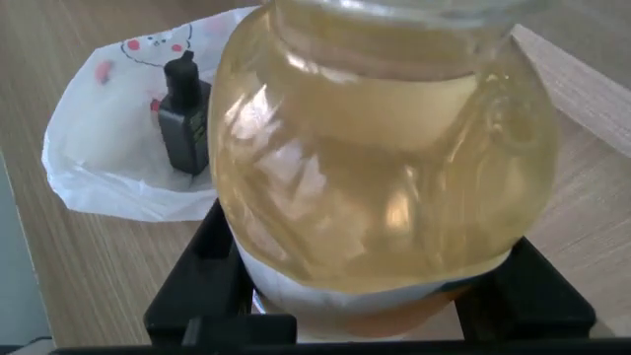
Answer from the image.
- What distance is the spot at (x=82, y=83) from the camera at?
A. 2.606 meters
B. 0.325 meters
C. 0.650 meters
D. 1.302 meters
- B. 0.325 meters
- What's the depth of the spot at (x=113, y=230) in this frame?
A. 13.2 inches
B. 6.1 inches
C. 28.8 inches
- A. 13.2 inches
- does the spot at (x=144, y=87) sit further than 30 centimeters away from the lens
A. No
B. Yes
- B. Yes
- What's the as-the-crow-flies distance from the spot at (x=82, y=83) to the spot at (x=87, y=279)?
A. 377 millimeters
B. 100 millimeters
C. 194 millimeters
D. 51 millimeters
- C. 194 millimeters
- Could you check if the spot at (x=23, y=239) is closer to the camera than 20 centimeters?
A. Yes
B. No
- B. No
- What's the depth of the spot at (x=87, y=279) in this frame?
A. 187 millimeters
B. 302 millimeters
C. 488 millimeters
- B. 302 millimeters
